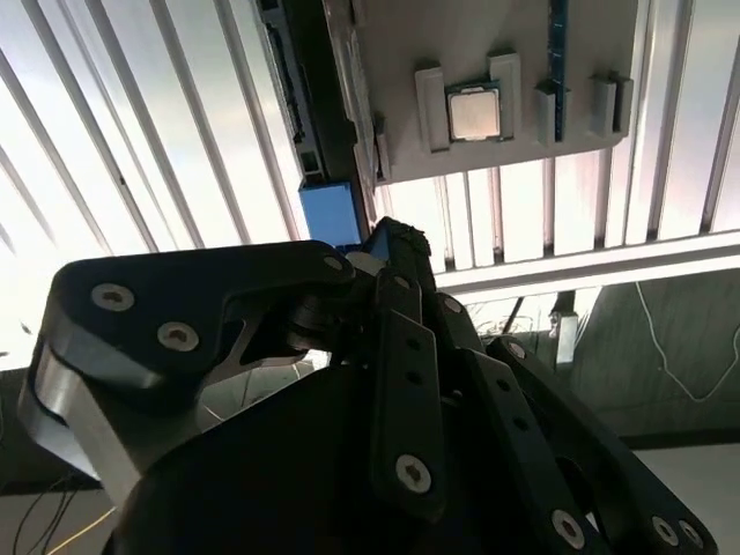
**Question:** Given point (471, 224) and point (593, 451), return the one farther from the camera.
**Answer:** Point (471, 224)

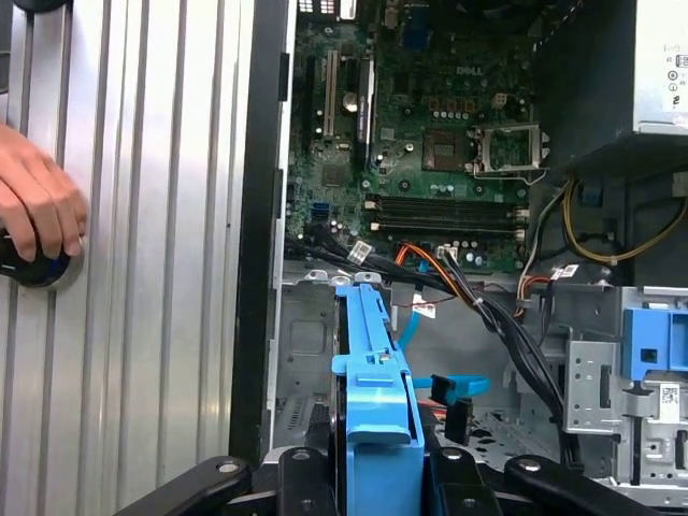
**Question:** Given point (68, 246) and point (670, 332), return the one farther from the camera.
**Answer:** Point (68, 246)

